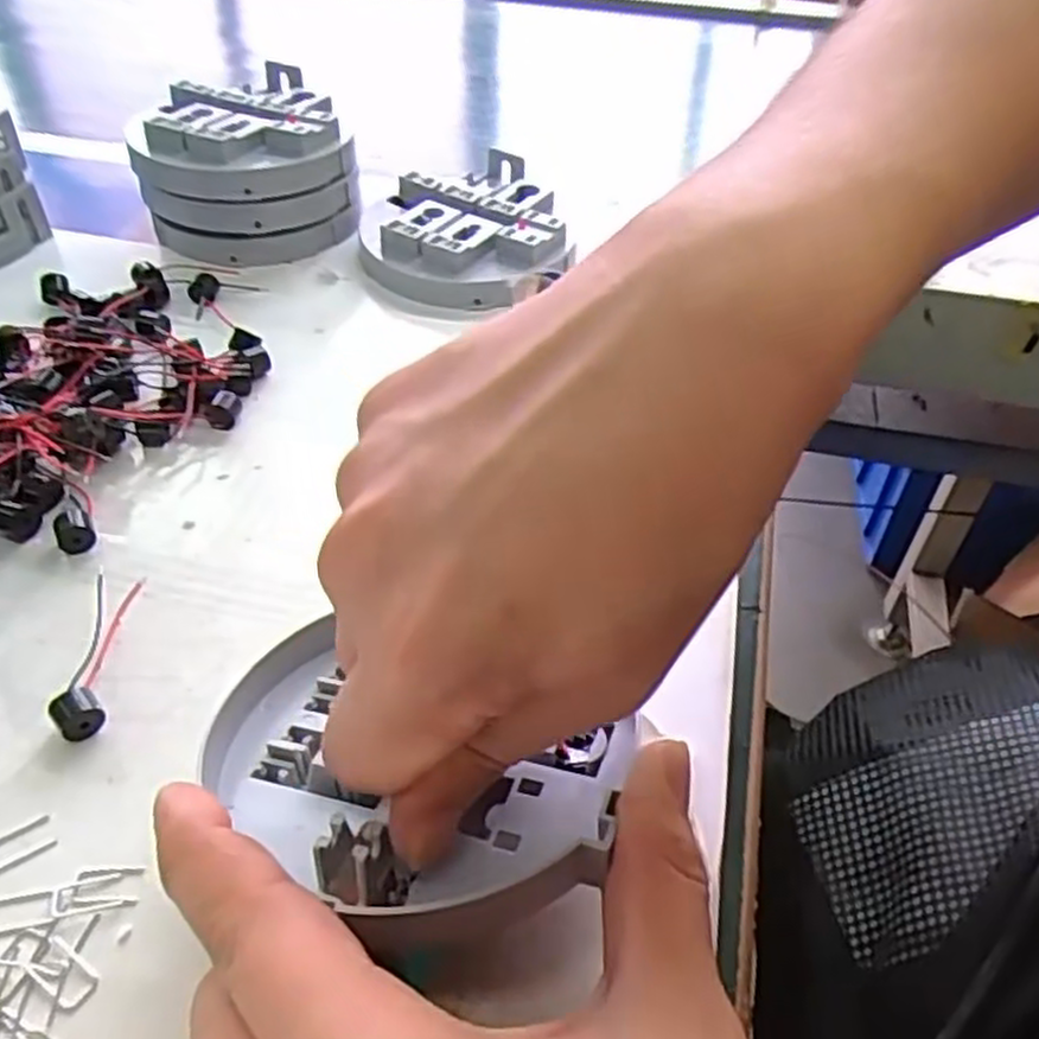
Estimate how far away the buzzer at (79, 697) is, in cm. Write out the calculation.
Edge pixels: (103, 574), (58, 731)
Actual size ≈ 4.8 cm
Size in the image = √((103 - 58)² + (731 - 574)²) = 163 px
Focal length ≈ 890 px
Distance from the camera = focal length × actual size / size in the image = 890 × 4.8 / 163 = 26.2 cm
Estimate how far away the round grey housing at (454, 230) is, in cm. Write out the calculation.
Edge pixels: (360, 245), (575, 245)
Actual size ≈ 10.3 cm
Size in the image = 575 - 360 = 215 px
Distance from the camera = focal length × actual size / size in the image = 890 × 10.3 / 215 = 42.6 cm
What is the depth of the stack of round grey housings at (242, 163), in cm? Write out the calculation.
Edge pixels: (130, 163), (357, 163)
Actual size ≈ 11.0 cm
Size in the image = 357 - 130 = 227 px
Distance from the camera = focal length × actual size / size in the image = 890 × 11.0 / 227 = 43.1 cm
